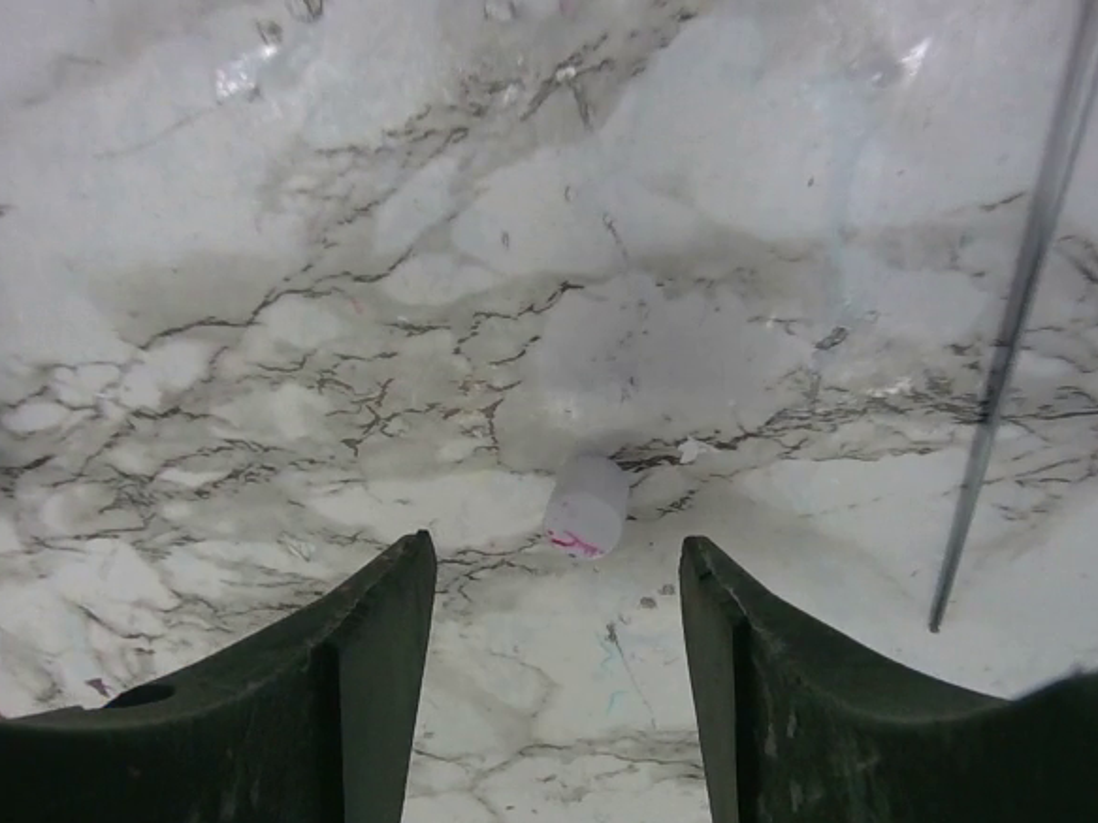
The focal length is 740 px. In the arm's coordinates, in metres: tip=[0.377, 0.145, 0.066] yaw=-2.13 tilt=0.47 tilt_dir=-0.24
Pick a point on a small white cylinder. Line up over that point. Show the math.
Small white cylinder: pixel (588, 503)
Where the gripper would land: (588, 463)
Offset right in the picture ≈ 0.001 m
Offset up in the picture ≈ -0.008 m
Picture right, in the arm's axes = (cos(yaw), sin(yaw)) = (cos(-2.13), sin(-2.13)) = (-0.531, -0.848)
Picture up, in the arm's axes = (-sin(yaw), cos(yaw)) = (0.848, -0.531)
Move = offset right × picture right + offset up × picture up = 0.001 × (-0.531, -0.848) + (-0.008) × (0.848, -0.531) = (-0.007, 0.003) m
Goal = tip + move = (0.377, 0.145) + (-0.007, 0.003) = (0.370, 0.148) m
Length of the move = √((-0.007)² + 0.003²) = 0.008 m
Lined up before the move (within 0.02 m)? 0.008 < 0.02, so yes
